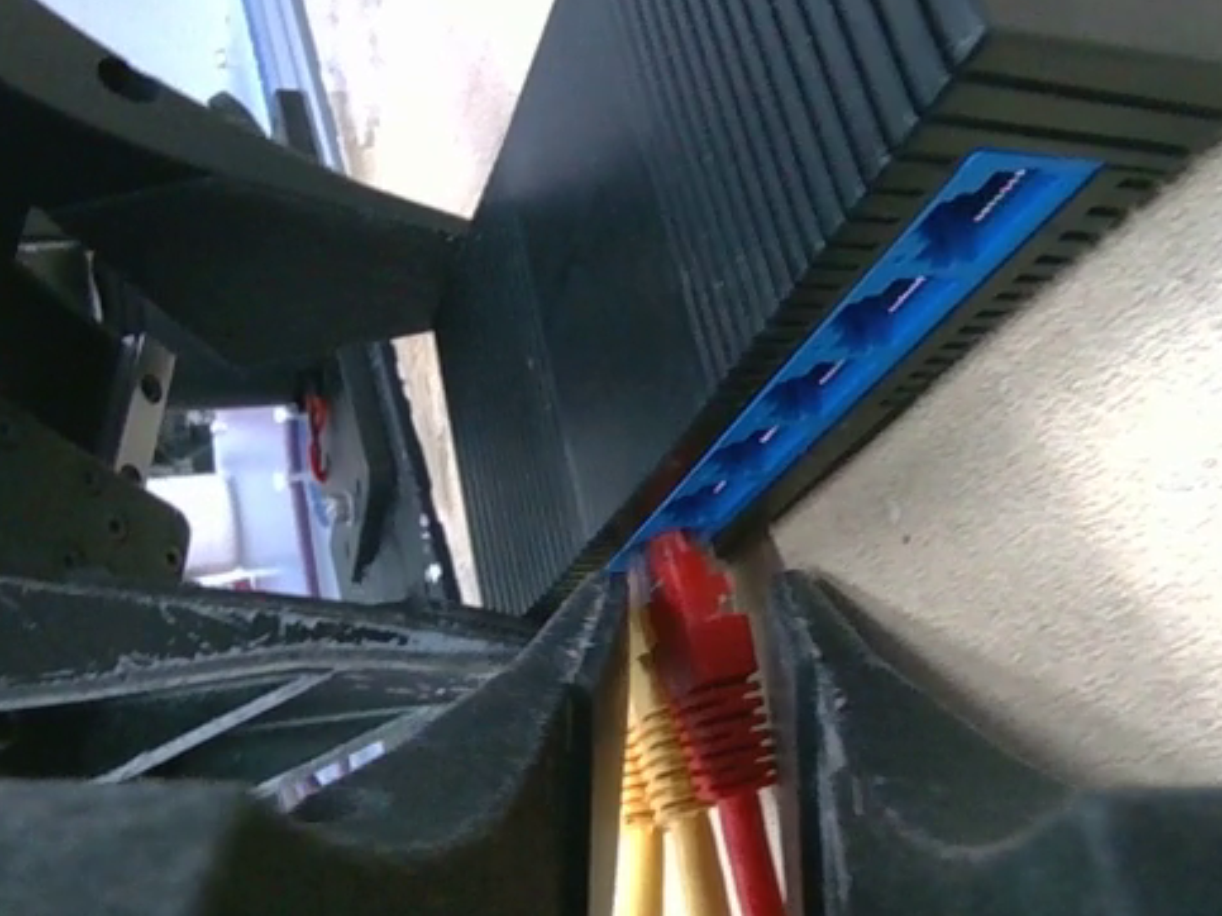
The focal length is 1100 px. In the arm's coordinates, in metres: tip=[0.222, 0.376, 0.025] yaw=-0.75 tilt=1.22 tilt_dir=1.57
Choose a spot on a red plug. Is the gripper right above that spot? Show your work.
Red plug: pixel (707, 669)
Going straight down, the gripper lands at: (697, 669)
Gap right in the image ≈ 0.006 m
Gap up in the image ≈ 0.000 m
Image right, in the arm's axes = (cos(yaw), sin(yaw)) = (cos(-0.75), sin(-0.75)) = (0.732, -0.682)
Image up, in the arm's axes = (-sin(yaw), cos(yaw)) = (0.682, 0.732)
Move = gap right × image right + gap up × image up = 0.006 × (0.732, -0.682) + 0.000 × (0.682, 0.732) = (0.004, -0.004) m
Target = tip + move = (0.222, 0.376) + (0.004, -0.004) = (0.226, 0.372) m
Length of the move = √(0.004² + (-0.004)²) = 0.006 m
Lined up (within 0.02 m)? 0.006 < 0.02, so yes
